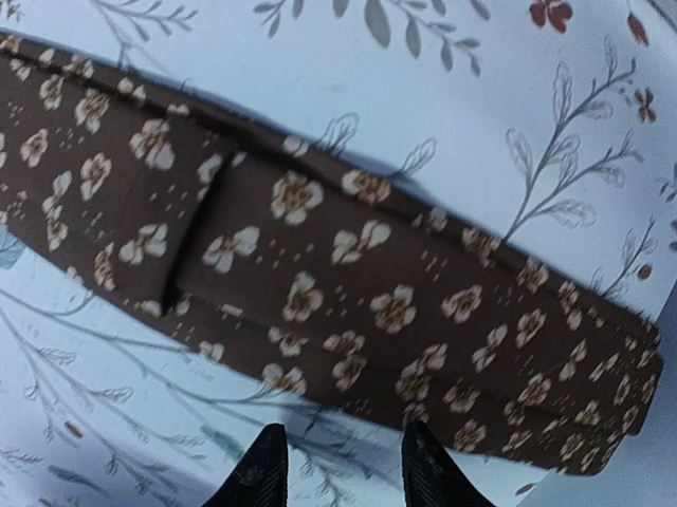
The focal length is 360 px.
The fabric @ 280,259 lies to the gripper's left.
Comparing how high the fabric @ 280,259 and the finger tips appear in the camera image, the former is higher.
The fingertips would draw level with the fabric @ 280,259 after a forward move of 0.9 centimeters.
